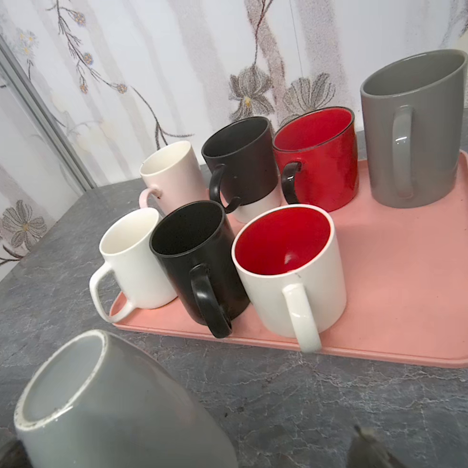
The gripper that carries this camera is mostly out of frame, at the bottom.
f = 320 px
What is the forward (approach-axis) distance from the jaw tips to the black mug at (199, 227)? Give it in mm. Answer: 271
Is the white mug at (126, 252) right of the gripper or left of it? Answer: left
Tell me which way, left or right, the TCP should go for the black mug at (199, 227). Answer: right
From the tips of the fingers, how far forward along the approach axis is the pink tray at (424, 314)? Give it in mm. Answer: 152
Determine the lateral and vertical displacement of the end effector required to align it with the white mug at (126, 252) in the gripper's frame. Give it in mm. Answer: 63 left, then 51 down
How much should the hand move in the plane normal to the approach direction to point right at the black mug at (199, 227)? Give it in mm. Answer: 16 right, then 27 down
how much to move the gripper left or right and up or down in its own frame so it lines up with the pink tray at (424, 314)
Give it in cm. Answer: 19.1 right, then 5.5 down
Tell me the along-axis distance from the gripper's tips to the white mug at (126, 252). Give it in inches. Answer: 10.4
